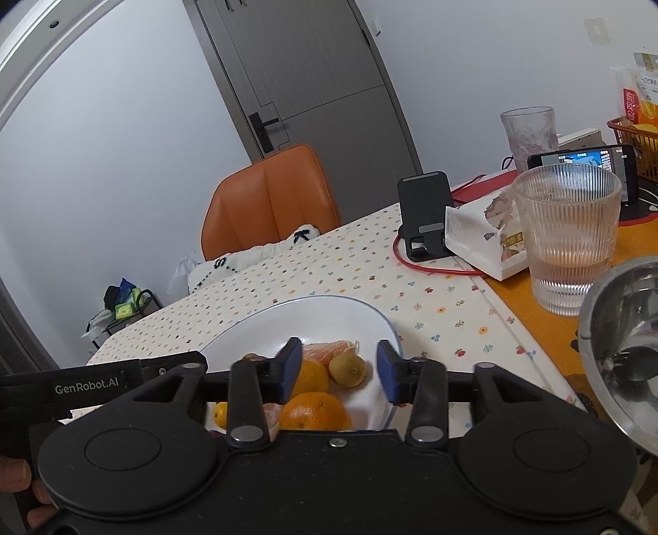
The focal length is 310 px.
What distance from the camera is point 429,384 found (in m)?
0.08

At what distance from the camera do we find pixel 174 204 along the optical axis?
160.4 cm

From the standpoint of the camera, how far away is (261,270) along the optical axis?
1.651 ft

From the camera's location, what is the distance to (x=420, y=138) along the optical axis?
4.912 ft

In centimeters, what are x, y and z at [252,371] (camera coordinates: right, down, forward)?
(-2.6, 3.0, 8.6)

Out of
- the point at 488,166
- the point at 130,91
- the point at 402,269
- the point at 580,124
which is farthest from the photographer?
the point at 130,91

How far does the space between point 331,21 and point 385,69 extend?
42.4 centimetres

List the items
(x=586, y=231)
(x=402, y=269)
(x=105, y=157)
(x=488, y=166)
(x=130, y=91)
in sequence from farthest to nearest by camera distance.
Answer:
(x=105, y=157) > (x=130, y=91) > (x=488, y=166) > (x=402, y=269) > (x=586, y=231)

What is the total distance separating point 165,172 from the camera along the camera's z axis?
151.8 centimetres

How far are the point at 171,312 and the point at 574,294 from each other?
0.60m

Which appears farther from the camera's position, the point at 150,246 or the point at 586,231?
the point at 150,246

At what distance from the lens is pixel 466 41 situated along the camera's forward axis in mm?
706

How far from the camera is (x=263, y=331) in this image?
0.936 ft

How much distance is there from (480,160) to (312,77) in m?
1.00

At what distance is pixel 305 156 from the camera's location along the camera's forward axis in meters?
0.72

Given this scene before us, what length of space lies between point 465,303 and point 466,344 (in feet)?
0.16

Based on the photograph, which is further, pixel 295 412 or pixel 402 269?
pixel 402 269

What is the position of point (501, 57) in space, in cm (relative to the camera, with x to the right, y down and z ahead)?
(45.6, -59.8, 61.2)

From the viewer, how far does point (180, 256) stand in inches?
68.38

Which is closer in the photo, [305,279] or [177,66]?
[305,279]

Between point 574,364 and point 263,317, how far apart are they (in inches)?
10.58

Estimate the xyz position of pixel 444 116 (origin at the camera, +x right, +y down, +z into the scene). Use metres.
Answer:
(0.450, -0.659, 1.132)

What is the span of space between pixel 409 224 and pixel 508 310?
17.2cm
